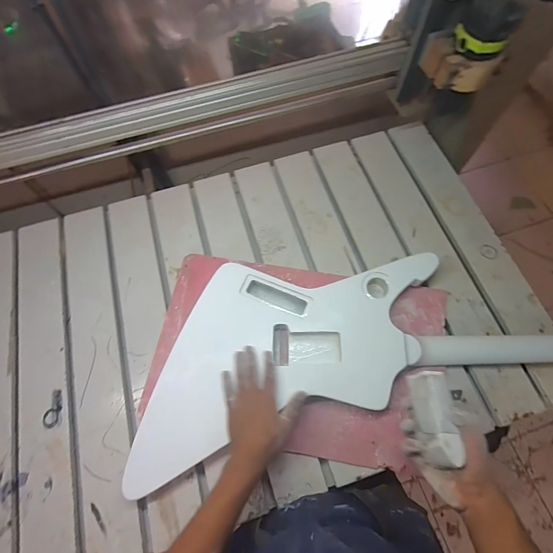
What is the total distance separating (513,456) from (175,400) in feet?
4.447

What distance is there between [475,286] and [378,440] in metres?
0.369

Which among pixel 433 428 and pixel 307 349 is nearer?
pixel 433 428

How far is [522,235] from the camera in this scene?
1.576 metres

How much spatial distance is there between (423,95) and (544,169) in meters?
1.498

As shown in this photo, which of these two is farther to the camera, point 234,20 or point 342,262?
point 234,20

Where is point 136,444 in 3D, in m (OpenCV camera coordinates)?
(-0.233, 0.279, 0.520)

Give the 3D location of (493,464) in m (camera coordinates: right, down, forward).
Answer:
(0.807, 0.696, 1.162)

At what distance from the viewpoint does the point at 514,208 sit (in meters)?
1.582

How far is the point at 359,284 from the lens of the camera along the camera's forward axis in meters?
0.591

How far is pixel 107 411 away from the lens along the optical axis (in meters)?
0.574

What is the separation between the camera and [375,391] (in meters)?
0.535

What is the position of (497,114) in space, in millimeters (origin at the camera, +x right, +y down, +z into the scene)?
(792, -582, 1121)

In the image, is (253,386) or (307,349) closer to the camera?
(253,386)

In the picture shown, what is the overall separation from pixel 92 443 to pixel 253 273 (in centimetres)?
41.6

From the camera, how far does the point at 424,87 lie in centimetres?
65.4

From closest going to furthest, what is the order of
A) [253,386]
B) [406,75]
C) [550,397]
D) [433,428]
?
[433,428] < [253,386] < [550,397] < [406,75]

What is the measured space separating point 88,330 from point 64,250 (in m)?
0.207

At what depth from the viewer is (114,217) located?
0.733 meters

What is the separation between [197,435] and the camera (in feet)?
1.804

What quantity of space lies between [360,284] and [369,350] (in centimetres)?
12.2

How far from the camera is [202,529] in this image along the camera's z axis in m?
0.385

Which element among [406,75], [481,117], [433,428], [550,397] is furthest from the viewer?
[481,117]
